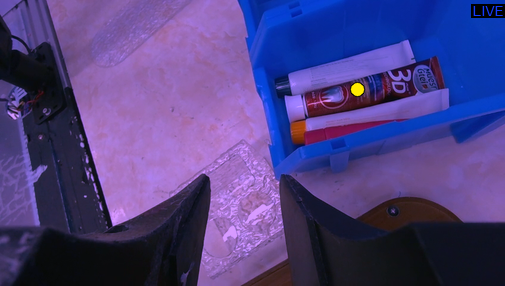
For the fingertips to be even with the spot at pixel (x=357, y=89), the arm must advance 6.1 inches.
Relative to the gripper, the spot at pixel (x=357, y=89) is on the right.
